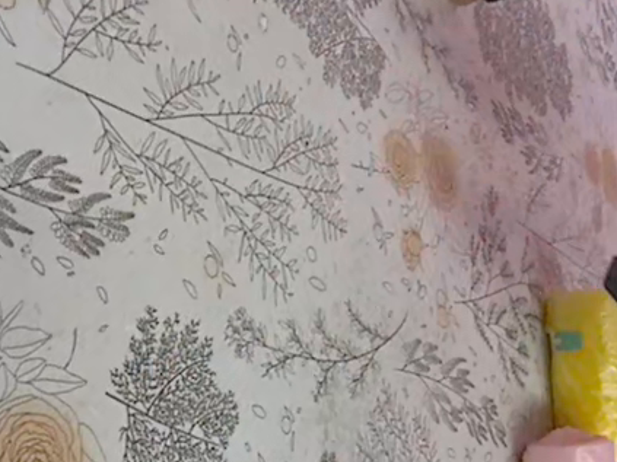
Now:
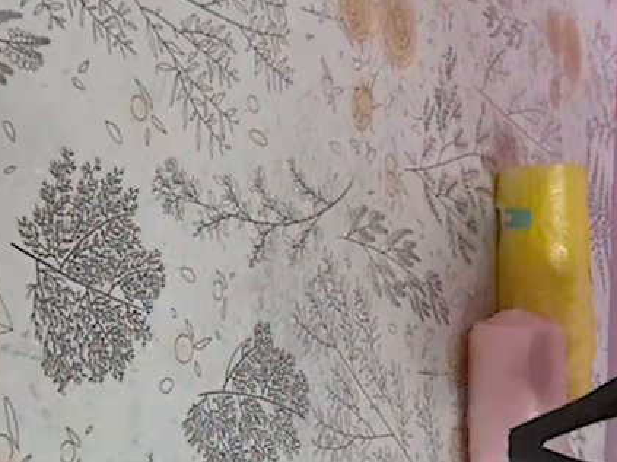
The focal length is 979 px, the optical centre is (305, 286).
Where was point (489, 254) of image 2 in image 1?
[542, 376]
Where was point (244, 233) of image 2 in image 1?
[308, 371]
